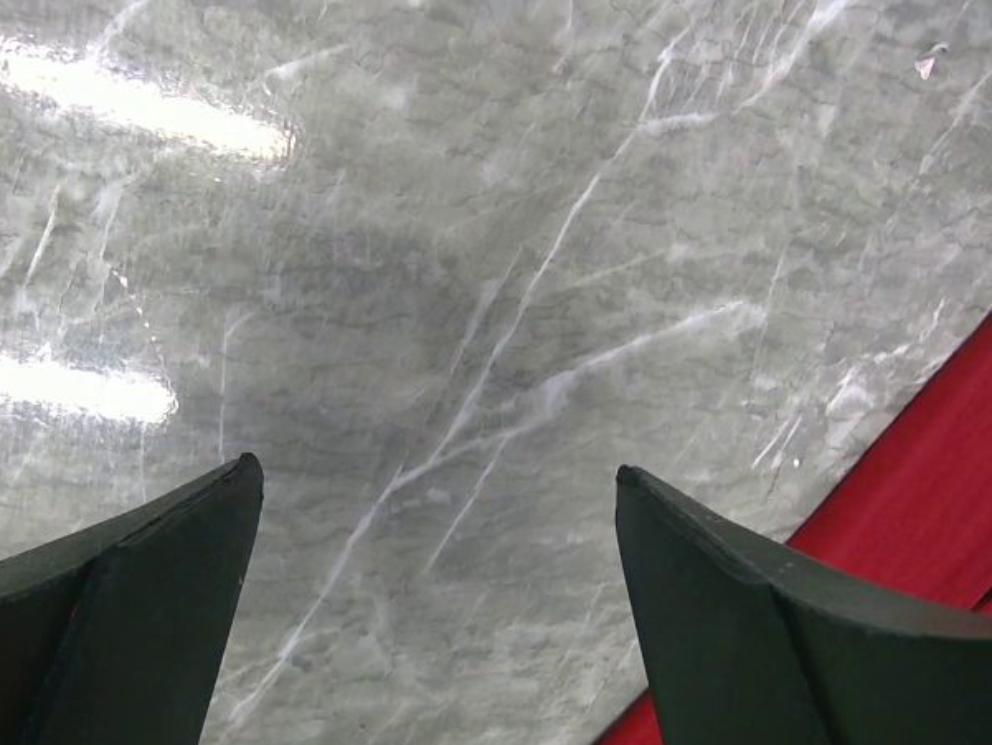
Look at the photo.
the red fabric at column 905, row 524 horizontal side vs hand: right
